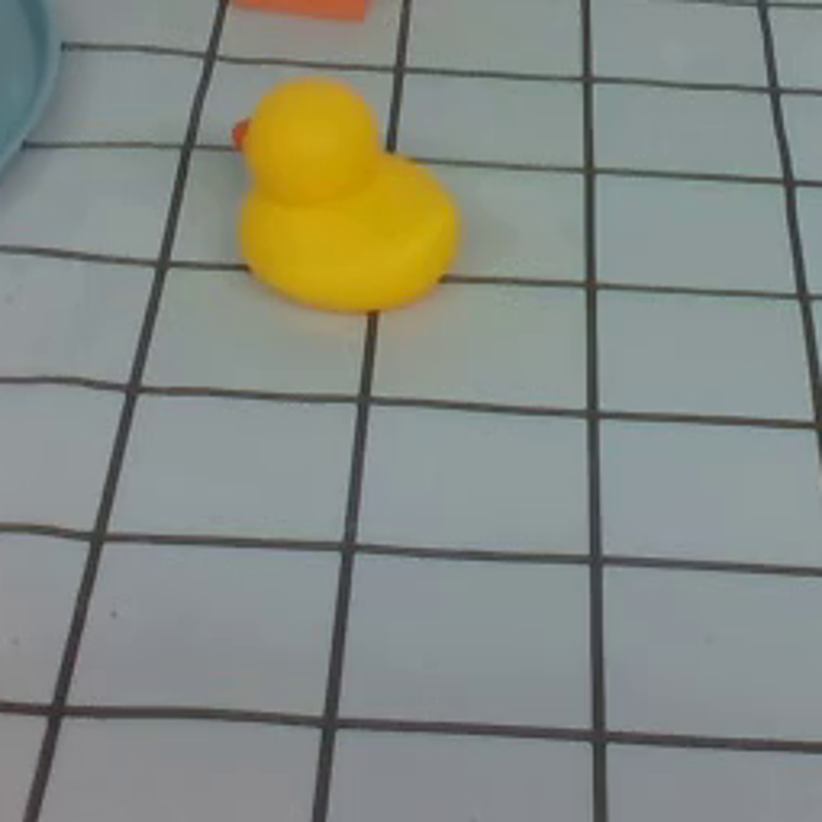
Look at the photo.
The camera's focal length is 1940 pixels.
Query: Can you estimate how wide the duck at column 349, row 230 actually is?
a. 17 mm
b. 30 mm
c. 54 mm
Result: c
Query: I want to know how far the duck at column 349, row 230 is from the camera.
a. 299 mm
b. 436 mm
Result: b
